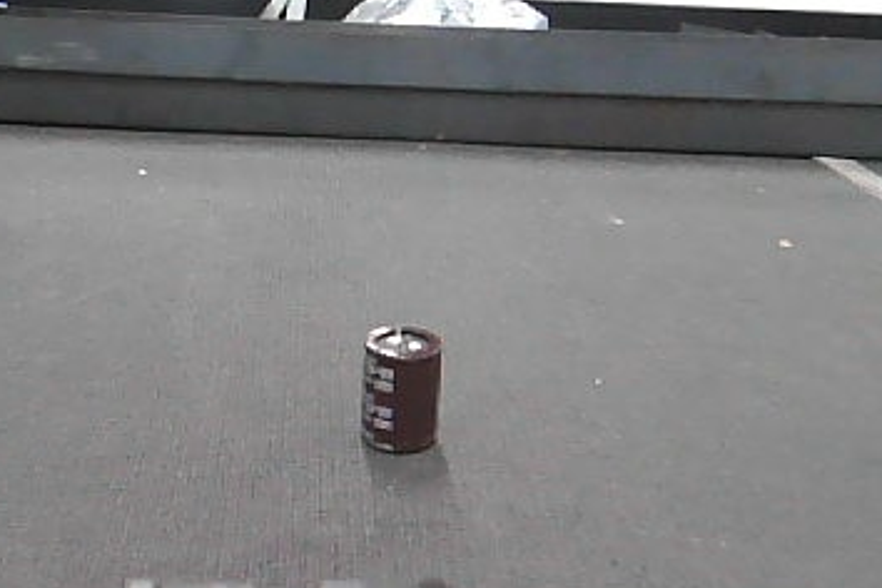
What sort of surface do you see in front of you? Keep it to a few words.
A flat grey surface
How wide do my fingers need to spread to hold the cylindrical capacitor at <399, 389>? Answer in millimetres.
Roughly 29 millimeters
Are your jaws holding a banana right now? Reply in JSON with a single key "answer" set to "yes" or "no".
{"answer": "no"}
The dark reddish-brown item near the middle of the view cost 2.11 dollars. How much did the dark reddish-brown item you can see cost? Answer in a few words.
2.11 dollars
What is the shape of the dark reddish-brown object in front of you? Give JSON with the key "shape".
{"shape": "cylinder"}
